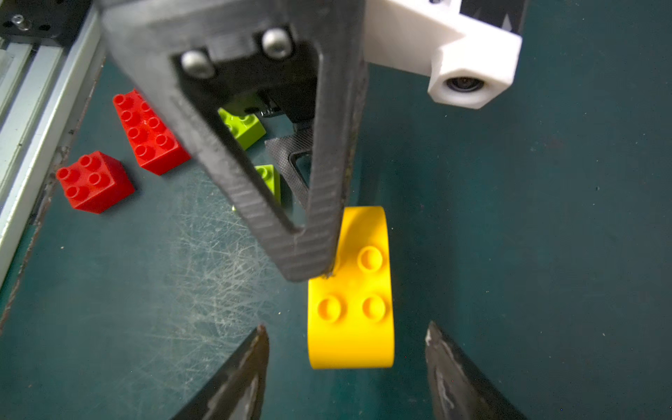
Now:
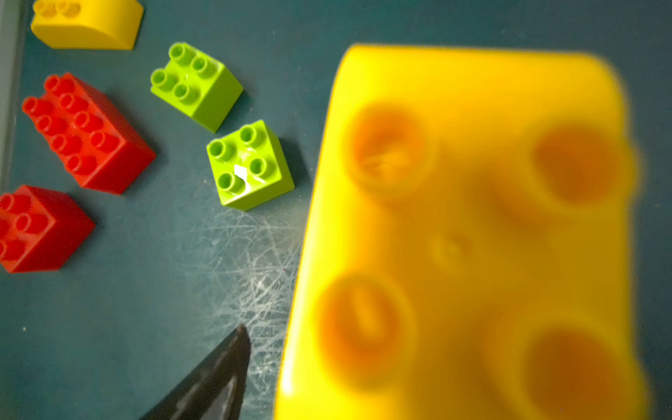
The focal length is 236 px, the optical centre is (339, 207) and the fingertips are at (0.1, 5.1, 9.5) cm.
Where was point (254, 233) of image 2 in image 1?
[245, 232]
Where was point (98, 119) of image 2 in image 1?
[163, 126]
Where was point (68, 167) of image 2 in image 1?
[136, 152]
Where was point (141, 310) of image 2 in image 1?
[152, 259]
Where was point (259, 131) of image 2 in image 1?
[269, 172]
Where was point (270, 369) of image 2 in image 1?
[231, 323]
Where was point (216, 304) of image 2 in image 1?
[206, 271]
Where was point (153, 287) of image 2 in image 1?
[165, 246]
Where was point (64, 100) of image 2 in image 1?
[144, 105]
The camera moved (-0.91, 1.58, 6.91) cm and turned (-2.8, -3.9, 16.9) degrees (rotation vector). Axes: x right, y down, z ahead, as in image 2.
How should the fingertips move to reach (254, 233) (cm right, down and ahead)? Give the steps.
In image 1: (245, 232)
Lens distortion: small
With the camera's turn undone = (245, 232) rotated by (2.8, 3.9, -16.9) degrees = (273, 243)
Disparity in x = 273 - 254 = 19 px
Pixels from centre = 273 - 339 = -66 px
Depth = (focal length * move right - pixels from centre * move ahead) / disparity = (236 * (-0.91) - (-66) * 6.91) / 19 = (-214.76 - (-456.06)) / 19 = 241.3 / 19 = 12.7 cm
Right of the camera = (x - centre x) * depth / focal length = (254 - 339) * 12.7 / 236 = -4.6 cm
Down from the camera = (y - centre y) * depth / focal length = (233 - 207) * 12.7 / 236 = 1.4 cm
Offset = (right, down, depth) - fingertips = (-4.6, 1.4, 12.7) - (0.1, 5.1, 9.5) = (-4.7, -3.7, 3.2) cm
Between the fingers? no
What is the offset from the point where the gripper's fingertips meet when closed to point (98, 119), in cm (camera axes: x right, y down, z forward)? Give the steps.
In image 1: (163, 126)
Lens distortion: small
With the camera's turn undone = (163, 126) rotated by (2.8, 3.9, -16.9) degrees = (168, 168)
Disparity in x = 168 - 98 = 70 px
Pixels from centre = 168 - 339 = -171 px
Depth = (focal length * move right - pixels from centre * move ahead) / disparity = (236 * (-0.91) - (-171) * 6.91) / 70 = (-214.76 - (-1181.61)) / 70 = 966.85 / 70 = 13.8 cm
Right of the camera: about -14.2 cm
Down from the camera: about -4.8 cm
Offset = (right, down, depth) - fingertips = (-14.2, -4.8, 13.8) - (0.1, 5.1, 9.5) = (-14.3, -9.9, 4.3) cm
Between the fingers? no
